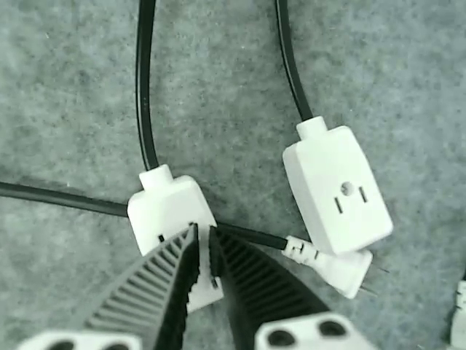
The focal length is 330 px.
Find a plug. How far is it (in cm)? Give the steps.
Position in the image: (342, 207)
Edge pixels: (307, 120), (359, 249)
Size in the image = sqrt((359 - 307)**2 + (249 - 120)**2) = 139 px
Real size ~ 5.7 cm
Depth = focal length * real size / size in the image = 330 * 5.7 / 139 = 13.5 cm
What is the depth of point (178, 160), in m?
0.139
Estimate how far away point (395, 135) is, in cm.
16.0
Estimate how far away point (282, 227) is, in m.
0.153
